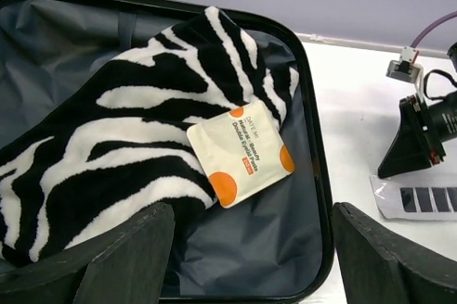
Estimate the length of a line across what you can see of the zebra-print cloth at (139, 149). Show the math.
Real span ≈ 37.5 cm
Edge pixels: (1, 257), (262, 54)
Apparent span = √((262 - 1)² + (257 - 54)²) = 331 px
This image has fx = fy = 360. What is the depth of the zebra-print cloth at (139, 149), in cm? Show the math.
Depth = focal length × real span / apparent span = 360 × 37.5 / 331 = 40.8 cm
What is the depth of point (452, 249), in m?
0.53
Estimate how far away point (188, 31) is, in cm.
47.4
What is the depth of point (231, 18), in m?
0.51
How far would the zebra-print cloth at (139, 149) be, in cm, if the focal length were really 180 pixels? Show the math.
Depth = focal length × real span / apparent span = 180 × 37.5 / 331 = 20.4 cm
